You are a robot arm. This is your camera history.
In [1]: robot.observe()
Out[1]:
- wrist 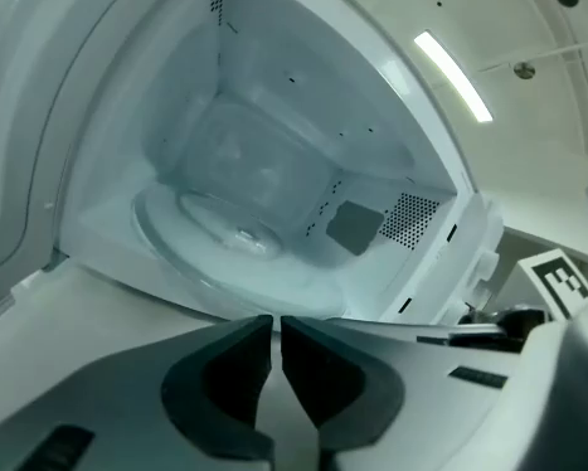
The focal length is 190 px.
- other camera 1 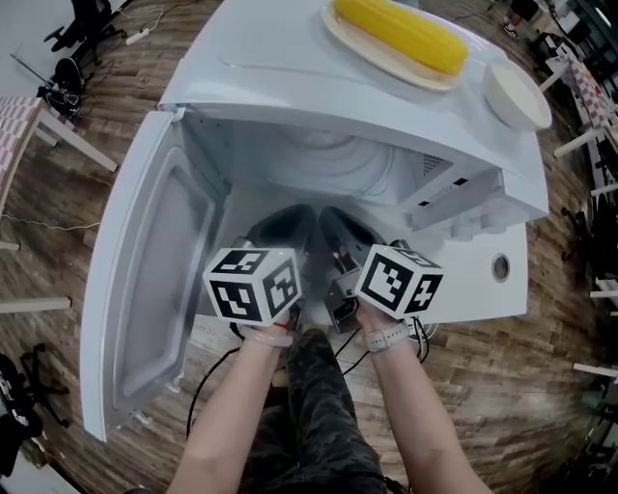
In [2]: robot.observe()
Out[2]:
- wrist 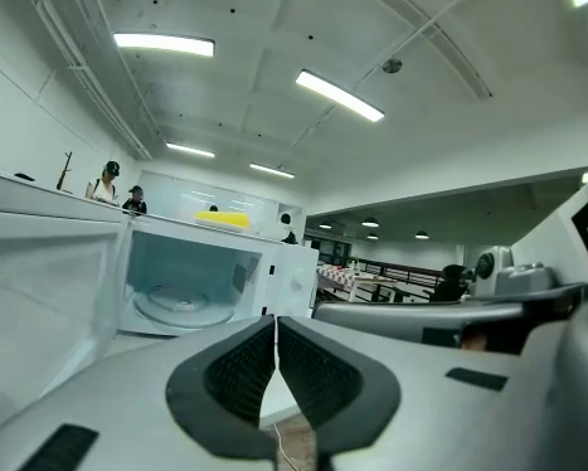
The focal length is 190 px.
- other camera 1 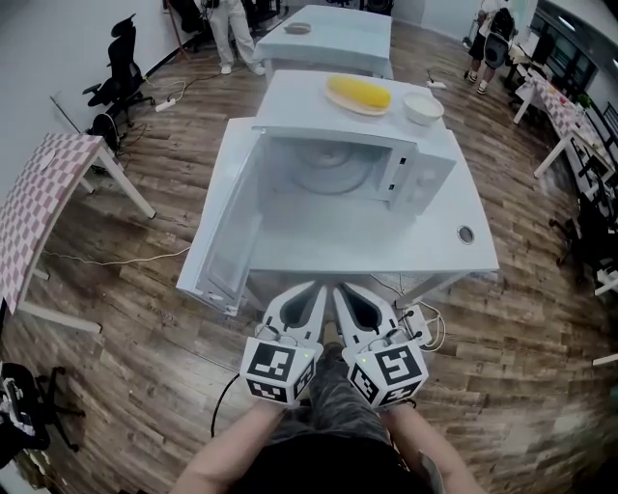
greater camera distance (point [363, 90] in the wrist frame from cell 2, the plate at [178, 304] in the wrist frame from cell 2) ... point [363, 90] in the wrist frame from cell 2
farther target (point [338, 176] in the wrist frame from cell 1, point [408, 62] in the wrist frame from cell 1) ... point [338, 176] in the wrist frame from cell 1
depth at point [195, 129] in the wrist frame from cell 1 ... 10.5 in
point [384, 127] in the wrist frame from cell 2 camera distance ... 113.2 in
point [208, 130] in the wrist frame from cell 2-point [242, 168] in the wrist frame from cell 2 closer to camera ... point [208, 130] in the wrist frame from cell 2
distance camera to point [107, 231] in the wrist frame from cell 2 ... 7.5 in
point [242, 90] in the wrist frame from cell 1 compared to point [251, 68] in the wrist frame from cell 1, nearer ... point [251, 68] in the wrist frame from cell 1
